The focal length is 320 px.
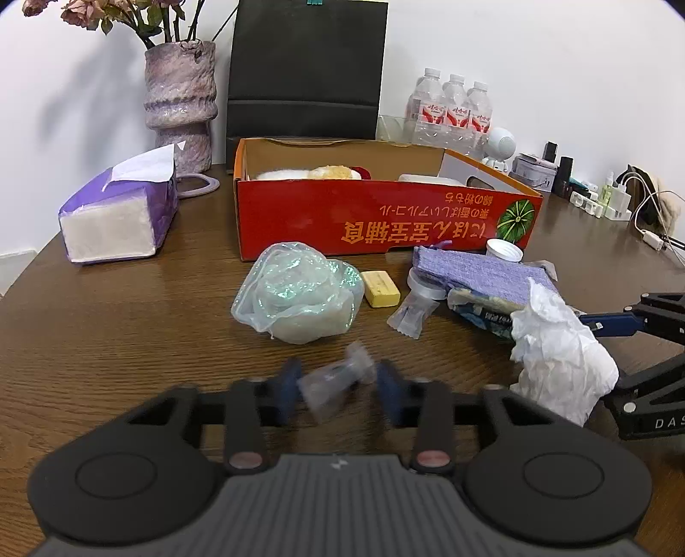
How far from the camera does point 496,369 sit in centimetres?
18.4

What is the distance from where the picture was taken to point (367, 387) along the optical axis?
168 mm

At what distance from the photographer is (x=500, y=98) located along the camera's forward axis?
0.61 meters

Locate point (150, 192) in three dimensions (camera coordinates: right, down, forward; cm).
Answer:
(-16.5, -8.3, 23.2)

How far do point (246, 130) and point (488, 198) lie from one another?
0.39 meters

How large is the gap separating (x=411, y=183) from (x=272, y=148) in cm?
24.8

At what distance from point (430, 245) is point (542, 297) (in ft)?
0.51

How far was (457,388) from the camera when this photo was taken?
0.17 meters

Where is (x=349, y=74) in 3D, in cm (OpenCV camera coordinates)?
(1.4, -35.3, 44.4)

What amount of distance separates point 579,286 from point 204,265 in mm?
384

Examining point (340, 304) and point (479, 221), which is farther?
point (479, 221)

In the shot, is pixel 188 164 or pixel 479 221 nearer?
pixel 479 221

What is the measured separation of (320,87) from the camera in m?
0.45

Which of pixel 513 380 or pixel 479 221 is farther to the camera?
pixel 479 221

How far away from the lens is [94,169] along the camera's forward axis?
1.654ft

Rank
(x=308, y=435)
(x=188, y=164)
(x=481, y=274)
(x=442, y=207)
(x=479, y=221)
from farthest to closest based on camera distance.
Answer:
1. (x=188, y=164)
2. (x=479, y=221)
3. (x=442, y=207)
4. (x=481, y=274)
5. (x=308, y=435)

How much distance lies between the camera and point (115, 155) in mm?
505

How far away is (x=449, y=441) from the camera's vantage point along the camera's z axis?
67 millimetres

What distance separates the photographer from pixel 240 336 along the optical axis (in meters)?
0.19

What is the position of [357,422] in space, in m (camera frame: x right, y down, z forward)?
(0.008, 0.067, 0.150)

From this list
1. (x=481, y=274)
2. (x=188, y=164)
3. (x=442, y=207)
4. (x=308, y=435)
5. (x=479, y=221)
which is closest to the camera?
(x=308, y=435)

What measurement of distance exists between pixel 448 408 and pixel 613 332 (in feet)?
0.67

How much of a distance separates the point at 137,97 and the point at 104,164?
0.528ft
